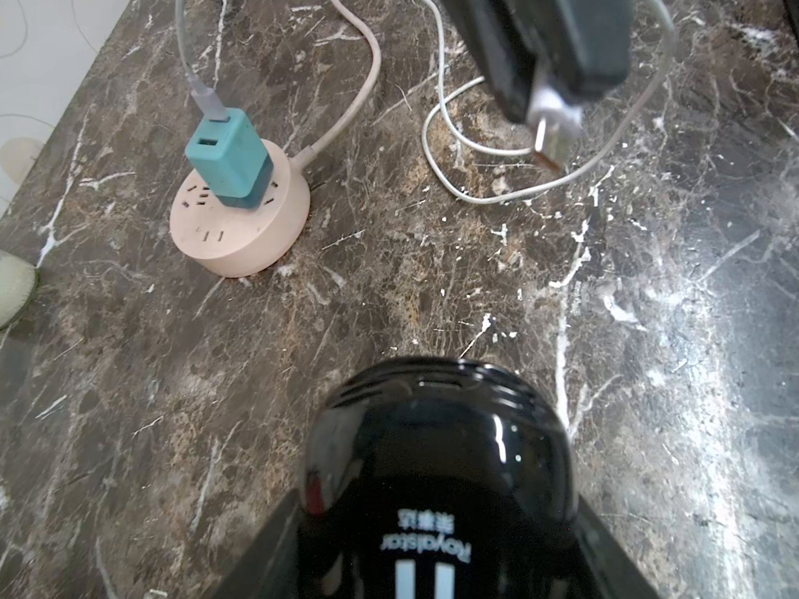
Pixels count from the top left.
[request] Hey, how wide's the teal cube adapter @ (227, 151)?
[reply] About 0.044 m.
[request] What distance separates the teal cube adapter @ (227, 151) from the camera?
[reply] About 0.225 m.
